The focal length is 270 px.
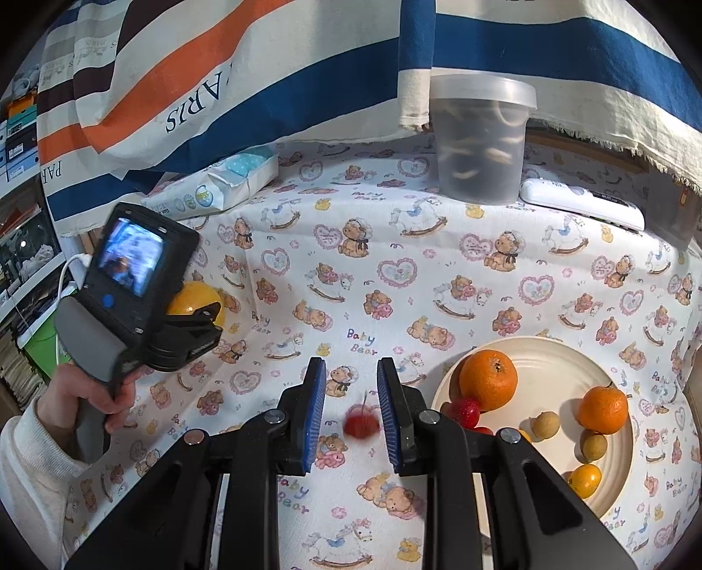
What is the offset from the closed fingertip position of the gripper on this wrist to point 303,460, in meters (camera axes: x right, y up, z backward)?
(-0.015, -0.010, 0.064)

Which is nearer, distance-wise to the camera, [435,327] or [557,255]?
[557,255]

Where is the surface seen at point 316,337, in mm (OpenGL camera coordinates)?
(-39, -47, -298)

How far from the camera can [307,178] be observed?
32.2cm

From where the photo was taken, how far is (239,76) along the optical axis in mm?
187

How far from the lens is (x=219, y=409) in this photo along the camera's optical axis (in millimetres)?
225

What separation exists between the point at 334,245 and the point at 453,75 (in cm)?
18.3

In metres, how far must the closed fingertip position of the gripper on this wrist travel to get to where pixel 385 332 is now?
0.154

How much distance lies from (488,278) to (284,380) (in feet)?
0.705

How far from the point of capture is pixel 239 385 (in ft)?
0.820

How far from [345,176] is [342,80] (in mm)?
124

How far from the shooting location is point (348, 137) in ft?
0.850

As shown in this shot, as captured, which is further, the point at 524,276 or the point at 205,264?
the point at 205,264

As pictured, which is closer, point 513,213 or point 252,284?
point 513,213

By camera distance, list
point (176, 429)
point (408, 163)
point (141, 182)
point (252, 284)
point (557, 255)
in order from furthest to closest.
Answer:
point (141, 182)
point (252, 284)
point (408, 163)
point (176, 429)
point (557, 255)

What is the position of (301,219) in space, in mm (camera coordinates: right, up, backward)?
(-47, 72, -243)

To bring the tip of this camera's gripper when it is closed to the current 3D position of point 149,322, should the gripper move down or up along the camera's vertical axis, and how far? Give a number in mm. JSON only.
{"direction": "up", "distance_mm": 20}

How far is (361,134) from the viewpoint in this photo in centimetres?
25.2

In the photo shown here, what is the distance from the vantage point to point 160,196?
275 millimetres

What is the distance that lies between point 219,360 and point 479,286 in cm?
28.7

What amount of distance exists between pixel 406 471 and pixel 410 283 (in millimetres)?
195

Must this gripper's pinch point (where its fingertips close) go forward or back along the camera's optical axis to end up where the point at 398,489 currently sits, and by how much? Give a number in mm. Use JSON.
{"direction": "forward", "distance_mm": 25}

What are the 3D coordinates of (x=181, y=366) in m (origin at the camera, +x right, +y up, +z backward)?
(-0.129, -0.054, -0.170)

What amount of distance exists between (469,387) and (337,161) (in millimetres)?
290

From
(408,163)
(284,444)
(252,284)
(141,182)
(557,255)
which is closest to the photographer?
(284,444)

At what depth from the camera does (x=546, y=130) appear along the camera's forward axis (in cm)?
24.0

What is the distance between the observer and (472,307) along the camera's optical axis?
0.234 metres
